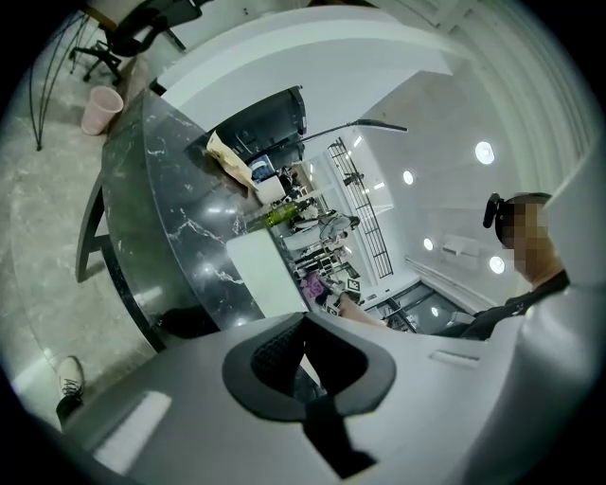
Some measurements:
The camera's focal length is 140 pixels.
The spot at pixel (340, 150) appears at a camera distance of 524.9 centimetres.
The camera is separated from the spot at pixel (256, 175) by 48.2 centimetres.
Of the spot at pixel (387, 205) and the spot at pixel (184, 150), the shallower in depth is the spot at pixel (184, 150).
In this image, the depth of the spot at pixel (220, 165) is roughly 28.1 centimetres.
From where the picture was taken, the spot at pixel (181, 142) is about 16.1 centimetres away.
